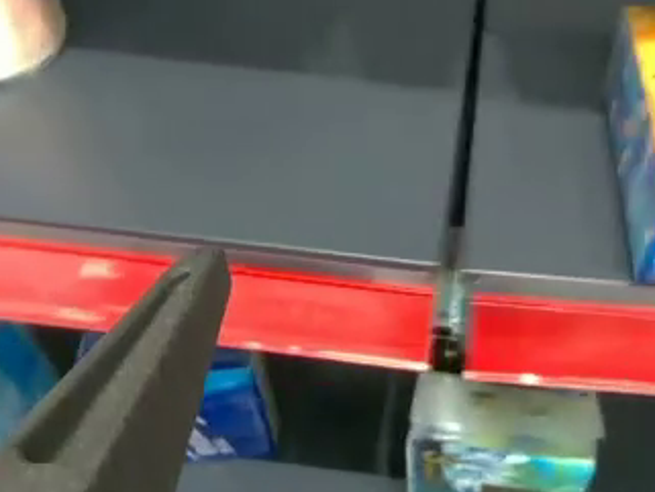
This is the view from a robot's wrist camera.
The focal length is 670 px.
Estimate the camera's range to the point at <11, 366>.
About 0.639 m.
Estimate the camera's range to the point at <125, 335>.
About 0.104 m.
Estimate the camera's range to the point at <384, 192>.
About 0.321 m.
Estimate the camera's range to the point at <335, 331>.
About 0.294 m.
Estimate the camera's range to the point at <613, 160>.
About 0.324 m.
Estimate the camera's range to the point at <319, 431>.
About 0.694 m.
